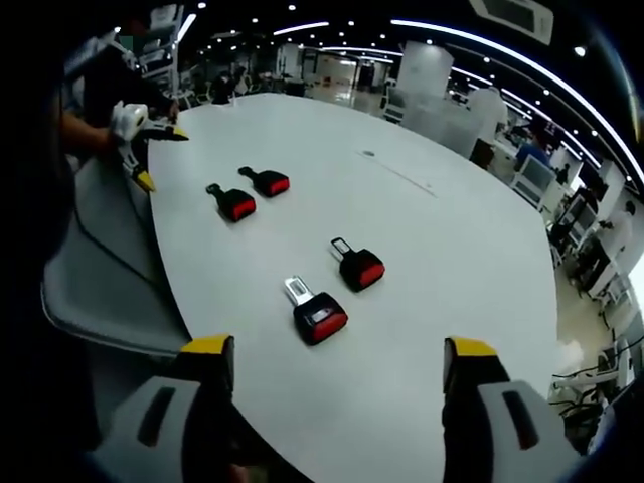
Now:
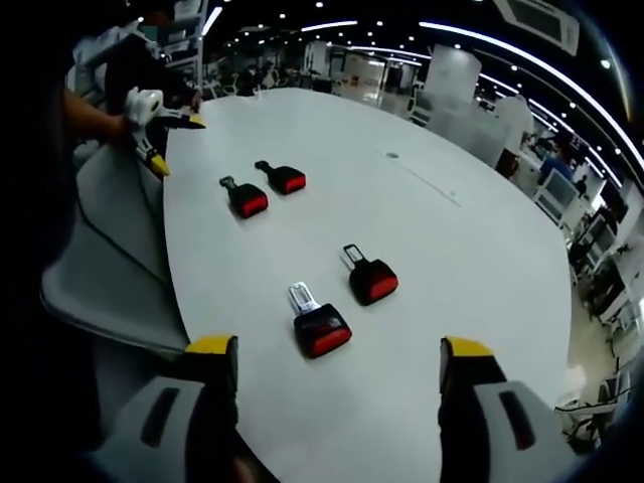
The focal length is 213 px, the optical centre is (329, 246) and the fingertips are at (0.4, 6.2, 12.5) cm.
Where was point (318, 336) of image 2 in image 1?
[316, 324]
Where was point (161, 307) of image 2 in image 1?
[159, 309]
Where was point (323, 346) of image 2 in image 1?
[322, 332]
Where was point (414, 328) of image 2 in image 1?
[404, 310]
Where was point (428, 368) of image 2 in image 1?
[422, 347]
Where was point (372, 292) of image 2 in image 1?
[362, 279]
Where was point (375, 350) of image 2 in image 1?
[371, 332]
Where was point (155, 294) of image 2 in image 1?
[152, 298]
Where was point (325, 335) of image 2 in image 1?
[323, 322]
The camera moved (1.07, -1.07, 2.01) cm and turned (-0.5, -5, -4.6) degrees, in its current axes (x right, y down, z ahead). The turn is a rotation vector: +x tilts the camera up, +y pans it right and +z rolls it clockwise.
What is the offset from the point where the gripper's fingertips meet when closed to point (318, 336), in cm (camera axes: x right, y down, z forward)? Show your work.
Match in image 1: (316, 324)
Lens distortion: too large to triangulate
Depth ≈ 19.7 cm
Right of the camera ≈ -1.1 cm
Down from the camera ≈ 8.9 cm
From the fingertips = (right, down, depth) − fingertips = (-1.1, 8.9, 19.7) − (0.4, 6.2, 12.5) = (-1.5, 2.7, 7.2) cm
Between the fingers? no
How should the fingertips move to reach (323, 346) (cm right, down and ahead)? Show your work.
Match in image 1: (322, 332)
Lens distortion: too large to triangulate
Depth ≈ 19.6 cm
Right of the camera ≈ -0.6 cm
Down from the camera ≈ 10.0 cm
From the fingertips = (right, down, depth) − fingertips = (-0.6, 10.0, 19.6) − (0.4, 6.2, 12.5) = (-1.0, 3.8, 7.1) cm
Between the fingers? no
